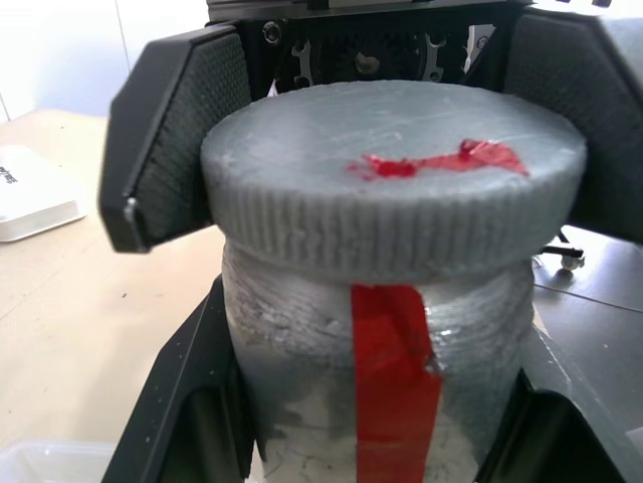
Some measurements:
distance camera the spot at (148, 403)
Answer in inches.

2.3 in

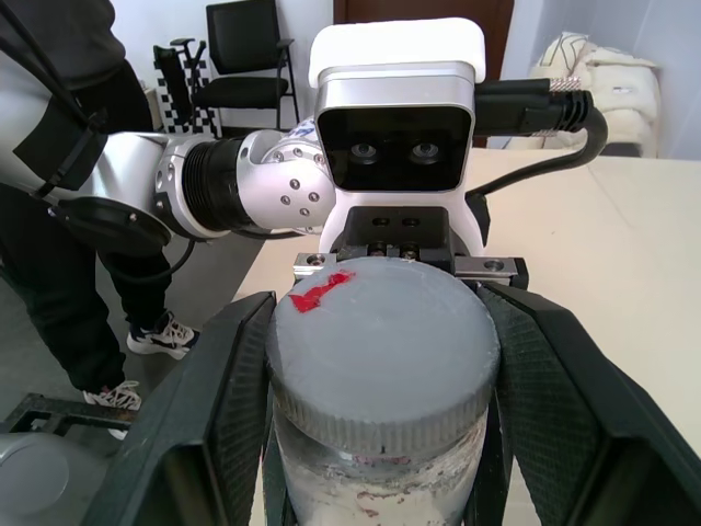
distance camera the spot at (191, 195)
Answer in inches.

10.3 in

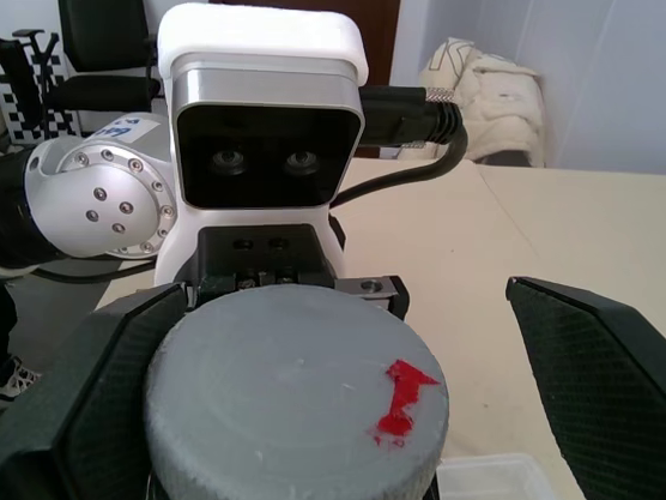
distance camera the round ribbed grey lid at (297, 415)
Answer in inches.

2.6 in

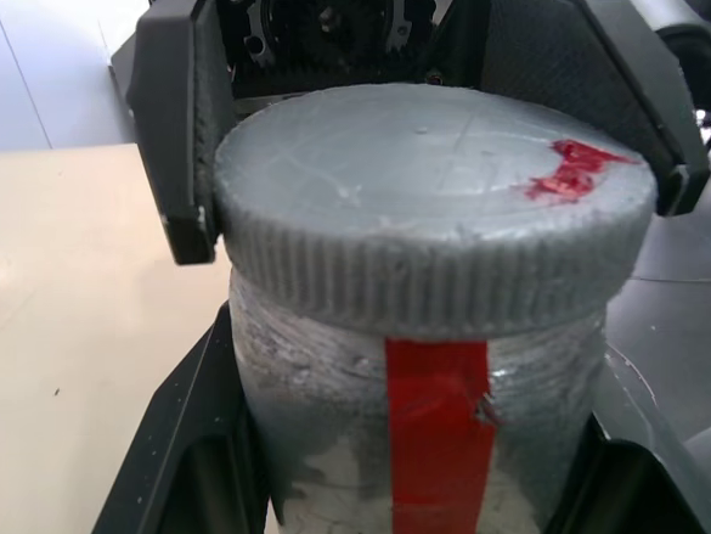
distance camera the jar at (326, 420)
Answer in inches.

2.2 in

